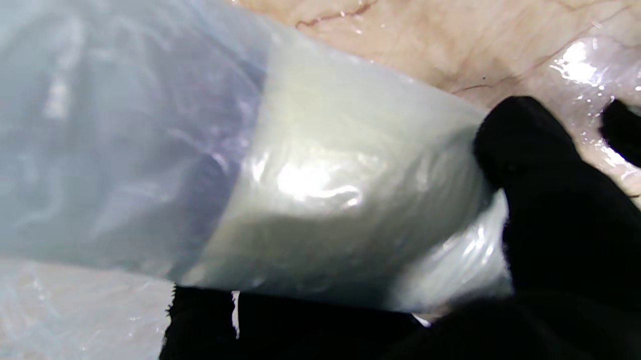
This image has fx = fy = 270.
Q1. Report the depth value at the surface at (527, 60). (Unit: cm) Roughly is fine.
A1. around 13 cm

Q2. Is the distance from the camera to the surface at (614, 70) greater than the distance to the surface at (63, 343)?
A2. no

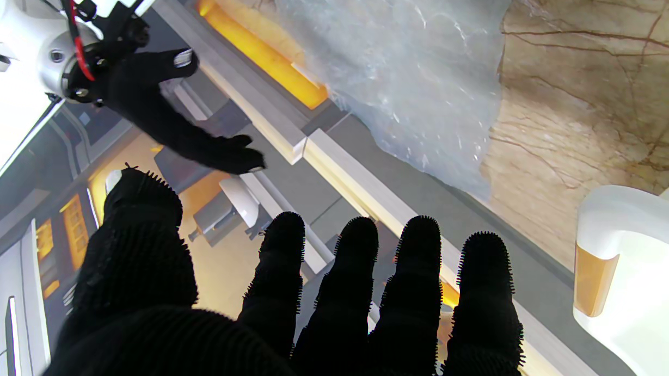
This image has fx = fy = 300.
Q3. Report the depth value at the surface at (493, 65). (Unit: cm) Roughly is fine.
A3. around 24 cm

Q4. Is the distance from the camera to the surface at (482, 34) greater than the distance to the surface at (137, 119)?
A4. no

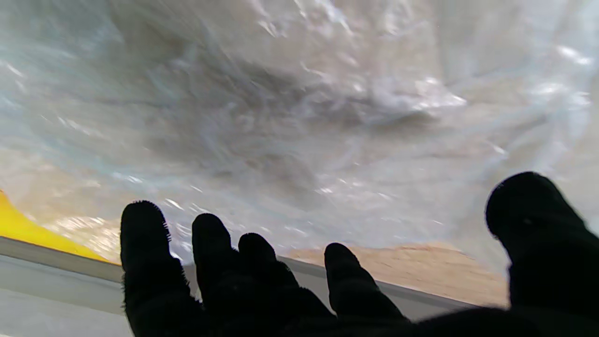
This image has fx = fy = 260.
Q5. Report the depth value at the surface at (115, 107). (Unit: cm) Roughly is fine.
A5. around 17 cm

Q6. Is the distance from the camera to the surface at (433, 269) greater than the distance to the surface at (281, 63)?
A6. yes

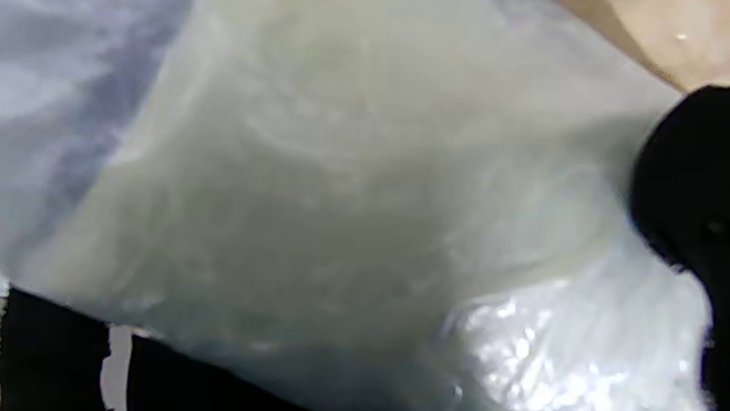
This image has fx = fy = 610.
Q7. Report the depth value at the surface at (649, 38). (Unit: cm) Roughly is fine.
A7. around 12 cm

